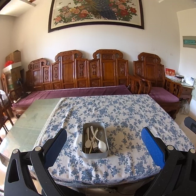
> Is the grey metal tin at pixel <95, 154> less than 20 centimeters from the camera? Return JSON.
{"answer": false}
> how far away is the spot at pixel <124, 67> from the camera in this shot
Measure in cm. Return JSON.
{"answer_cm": 151.8}
> farther from camera: the spot at pixel <47, 67> than the blue floral cloth at pixel <127, 114>? Return JSON.
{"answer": true}
> Distance of the white spoon at pixel <102, 145> from the lens (cm)? Return JSON.
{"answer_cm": 39.5}
> Straight-line distance, the blue floral cloth at pixel <127, 114> to the white spoon at pixel <102, 145> (cm)? Return JSON.
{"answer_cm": 35.2}
> The spot at pixel <49, 110> — depth (cm)? Return JSON.
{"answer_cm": 75.9}
